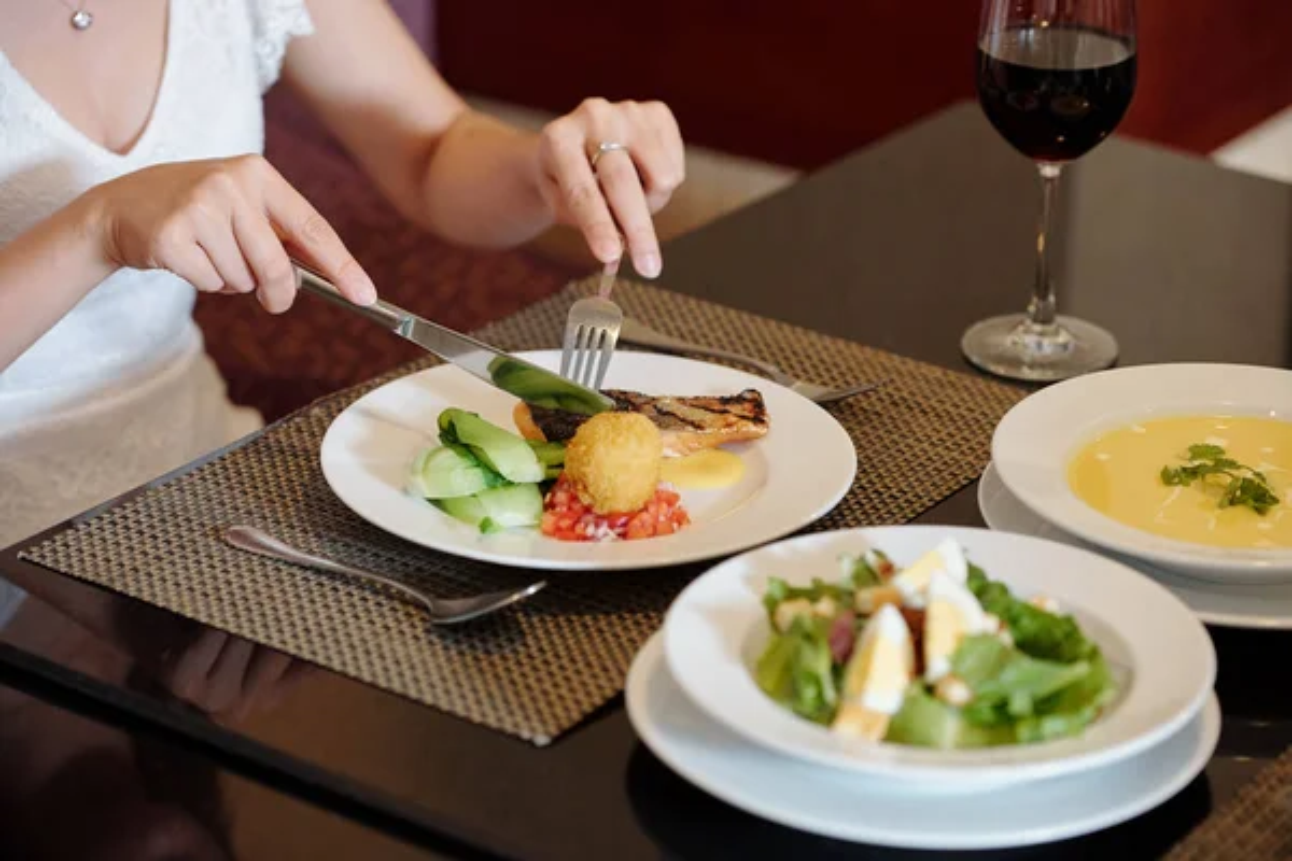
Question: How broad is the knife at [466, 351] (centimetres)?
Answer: 1.6

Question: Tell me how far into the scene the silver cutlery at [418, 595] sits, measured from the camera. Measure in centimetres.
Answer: 129.9

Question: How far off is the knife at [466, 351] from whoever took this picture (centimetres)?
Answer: 146.8

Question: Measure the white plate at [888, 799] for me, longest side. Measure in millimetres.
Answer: 214

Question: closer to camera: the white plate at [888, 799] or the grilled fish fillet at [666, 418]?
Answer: white plate

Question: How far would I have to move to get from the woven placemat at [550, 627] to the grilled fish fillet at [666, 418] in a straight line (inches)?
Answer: 7.5

